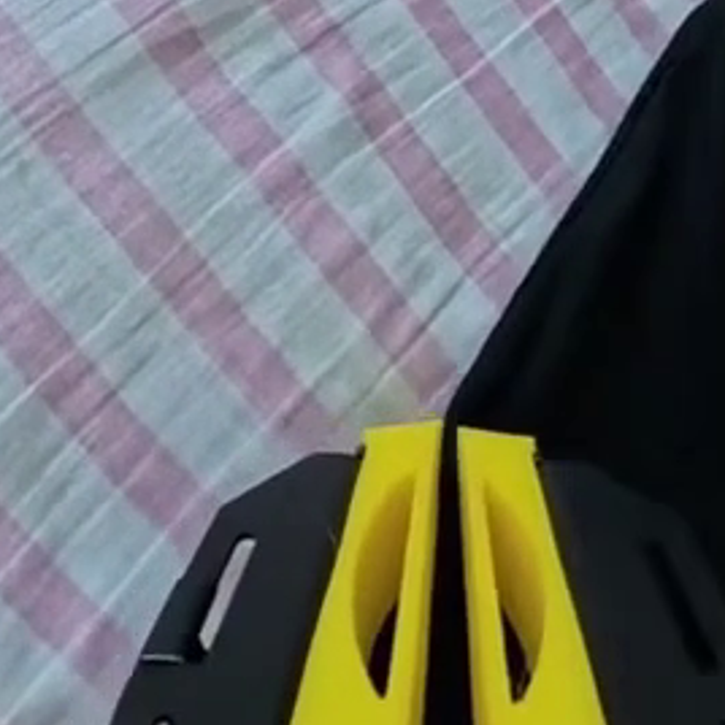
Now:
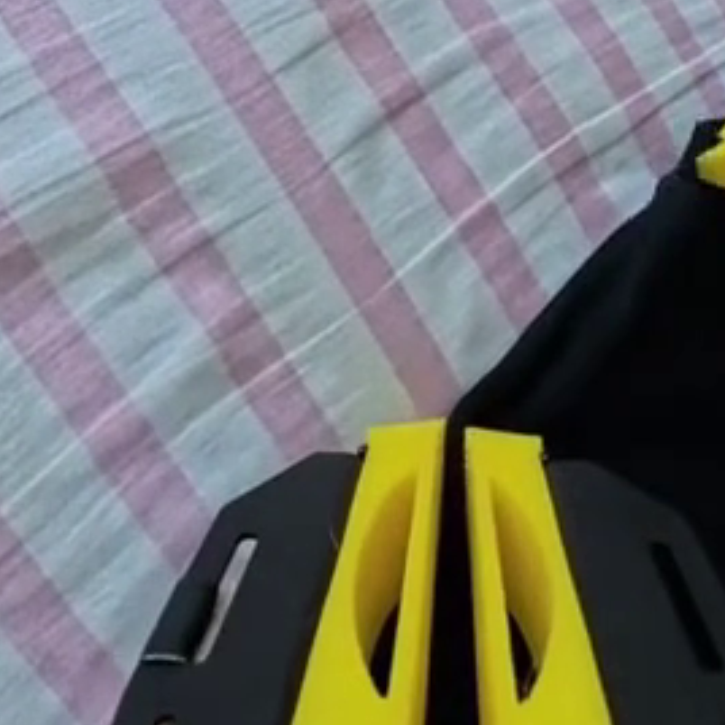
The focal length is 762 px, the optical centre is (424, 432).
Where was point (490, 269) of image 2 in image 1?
[552, 65]
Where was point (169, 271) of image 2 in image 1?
[307, 51]
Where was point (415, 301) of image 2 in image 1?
[502, 81]
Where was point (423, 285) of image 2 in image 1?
[507, 68]
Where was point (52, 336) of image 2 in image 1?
[218, 99]
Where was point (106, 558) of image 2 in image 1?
[274, 274]
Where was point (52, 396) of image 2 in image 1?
[222, 144]
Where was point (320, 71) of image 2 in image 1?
out of view
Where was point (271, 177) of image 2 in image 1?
out of view
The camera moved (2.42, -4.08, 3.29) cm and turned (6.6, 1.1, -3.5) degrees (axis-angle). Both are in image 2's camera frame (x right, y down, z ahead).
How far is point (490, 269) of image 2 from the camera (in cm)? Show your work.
Same point in image 1: (552, 65)
Lens distortion: too large to triangulate
Estimated depth ≈ 17.8 cm
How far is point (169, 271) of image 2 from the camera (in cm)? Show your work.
Same point in image 1: (307, 51)
Lens distortion: too large to triangulate
Estimated depth ≈ 14.4 cm
